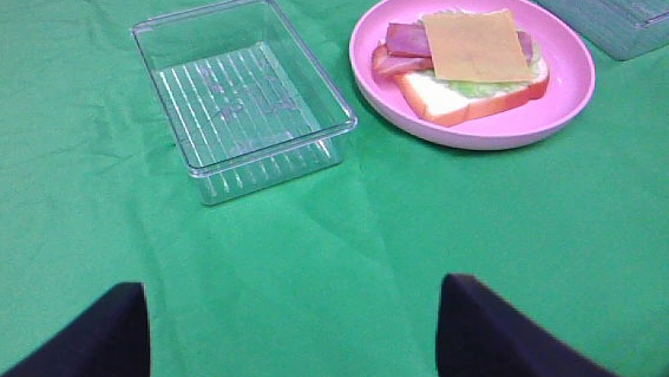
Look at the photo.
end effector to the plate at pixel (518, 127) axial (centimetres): 37
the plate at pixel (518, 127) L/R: right
